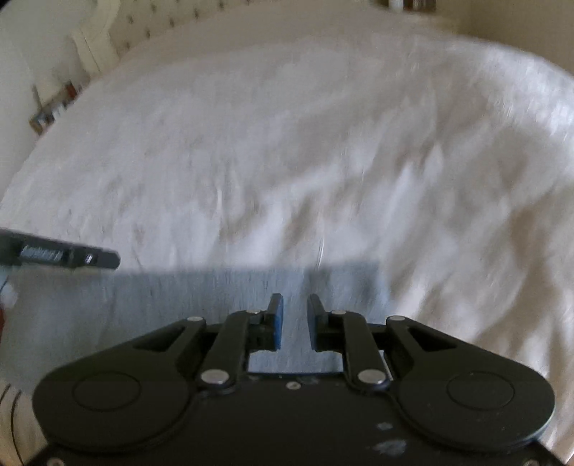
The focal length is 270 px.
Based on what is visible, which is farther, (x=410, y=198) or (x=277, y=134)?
(x=277, y=134)

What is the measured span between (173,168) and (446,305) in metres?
0.392

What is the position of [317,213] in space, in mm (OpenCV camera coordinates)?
(26, -34, 273)

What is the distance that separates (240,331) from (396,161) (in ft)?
0.859

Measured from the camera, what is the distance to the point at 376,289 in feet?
0.722

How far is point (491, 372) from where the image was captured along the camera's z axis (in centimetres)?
4.9

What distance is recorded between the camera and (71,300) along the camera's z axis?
0.277 m

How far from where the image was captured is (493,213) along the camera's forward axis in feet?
0.673

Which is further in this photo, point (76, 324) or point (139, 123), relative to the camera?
point (139, 123)

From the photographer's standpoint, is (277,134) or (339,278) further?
(277,134)

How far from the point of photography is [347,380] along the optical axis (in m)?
0.058

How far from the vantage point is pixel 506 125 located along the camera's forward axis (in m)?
0.207

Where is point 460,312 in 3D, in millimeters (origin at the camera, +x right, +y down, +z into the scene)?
(141, 55, 186)

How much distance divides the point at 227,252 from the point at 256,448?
24.1 cm

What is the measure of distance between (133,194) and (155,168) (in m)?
0.056

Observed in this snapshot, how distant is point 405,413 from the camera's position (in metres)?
0.044

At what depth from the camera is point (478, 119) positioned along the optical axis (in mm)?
229

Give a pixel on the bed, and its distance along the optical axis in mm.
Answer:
(287, 143), 335 mm
